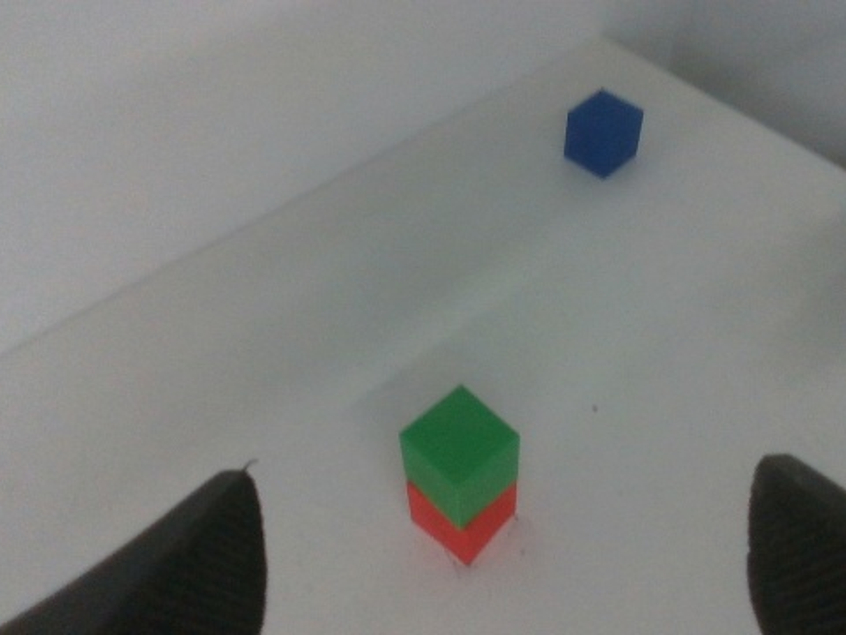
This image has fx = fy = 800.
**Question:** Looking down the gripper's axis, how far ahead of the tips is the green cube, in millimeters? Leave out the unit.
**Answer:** 303

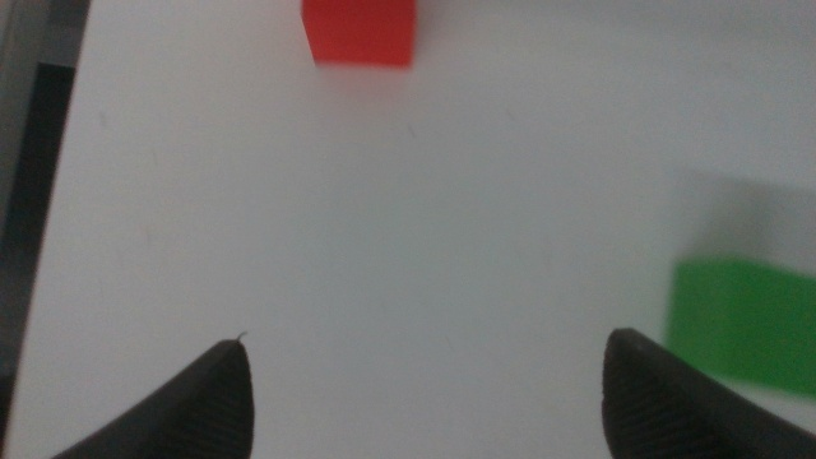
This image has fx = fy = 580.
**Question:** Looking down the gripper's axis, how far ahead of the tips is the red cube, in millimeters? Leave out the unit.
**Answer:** 187

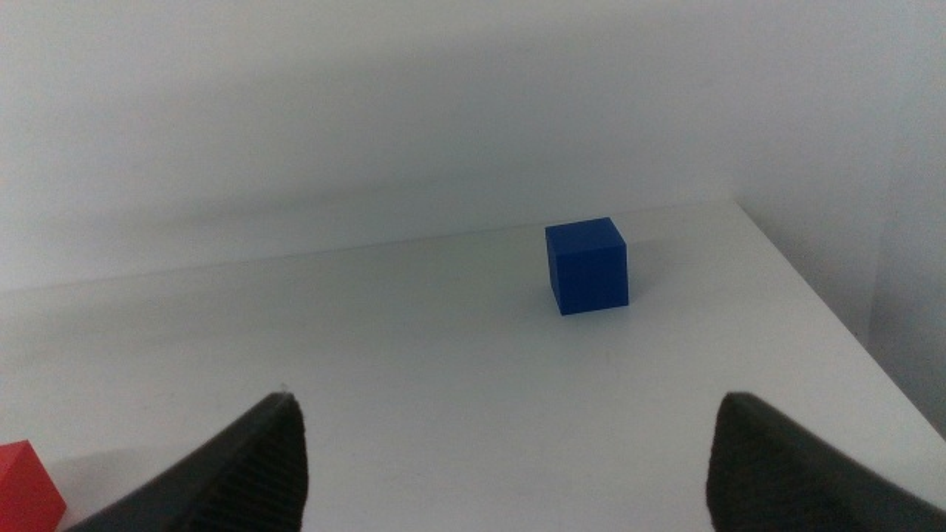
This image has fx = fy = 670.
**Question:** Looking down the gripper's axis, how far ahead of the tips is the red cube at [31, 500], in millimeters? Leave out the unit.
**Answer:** 179

